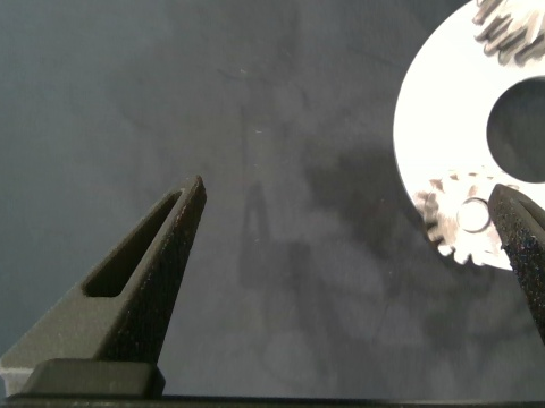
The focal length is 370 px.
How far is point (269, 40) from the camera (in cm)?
18.7
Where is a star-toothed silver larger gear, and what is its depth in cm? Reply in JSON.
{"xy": [527, 26], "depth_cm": 15.0}
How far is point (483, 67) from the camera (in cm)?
17.2
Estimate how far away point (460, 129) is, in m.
0.176
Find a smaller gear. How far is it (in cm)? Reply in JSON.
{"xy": [451, 204], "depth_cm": 16.9}
